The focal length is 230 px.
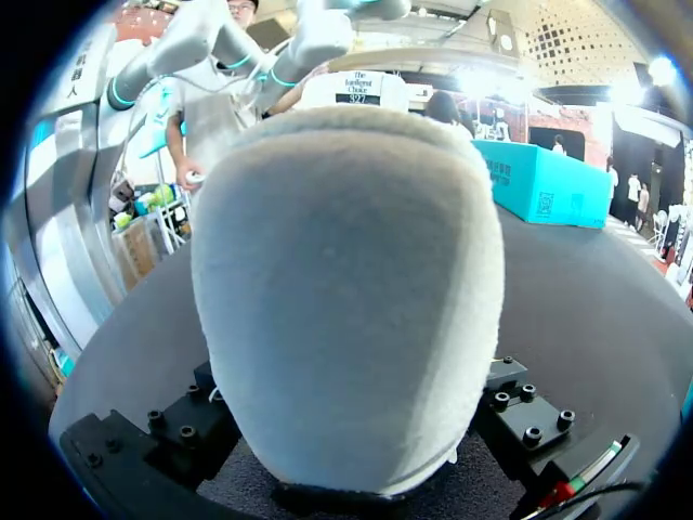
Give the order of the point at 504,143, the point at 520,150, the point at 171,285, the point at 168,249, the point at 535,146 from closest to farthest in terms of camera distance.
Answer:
the point at 171,285 < the point at 535,146 < the point at 520,150 < the point at 504,143 < the point at 168,249

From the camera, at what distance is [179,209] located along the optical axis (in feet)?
4.832

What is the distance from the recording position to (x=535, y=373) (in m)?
0.104

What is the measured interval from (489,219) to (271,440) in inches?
3.01

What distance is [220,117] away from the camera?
579mm

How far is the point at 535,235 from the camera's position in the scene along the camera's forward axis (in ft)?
0.919

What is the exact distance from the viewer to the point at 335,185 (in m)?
0.037

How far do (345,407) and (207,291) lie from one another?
0.127 feet

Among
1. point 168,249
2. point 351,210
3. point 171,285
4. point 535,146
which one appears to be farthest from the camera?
point 168,249

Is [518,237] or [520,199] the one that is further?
[520,199]

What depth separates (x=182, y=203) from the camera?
153.4cm

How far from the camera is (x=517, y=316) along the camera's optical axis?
0.494 ft

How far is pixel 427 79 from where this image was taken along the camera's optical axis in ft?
12.516

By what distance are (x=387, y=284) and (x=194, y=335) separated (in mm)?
192

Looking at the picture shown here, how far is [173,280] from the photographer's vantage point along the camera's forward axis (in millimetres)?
229

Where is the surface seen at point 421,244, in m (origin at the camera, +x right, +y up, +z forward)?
(0.011, 0.004, 0.039)

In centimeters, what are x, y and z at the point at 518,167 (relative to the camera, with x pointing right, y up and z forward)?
(29.2, 18.6, 32.4)

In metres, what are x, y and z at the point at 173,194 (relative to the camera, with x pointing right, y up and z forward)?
(-1.661, 0.639, 1.429)

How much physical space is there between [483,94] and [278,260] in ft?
19.754

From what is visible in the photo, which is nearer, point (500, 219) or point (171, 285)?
point (171, 285)

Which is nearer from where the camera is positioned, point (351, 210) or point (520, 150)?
point (351, 210)

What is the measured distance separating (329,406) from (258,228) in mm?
38

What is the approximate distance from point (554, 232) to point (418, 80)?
18.595ft
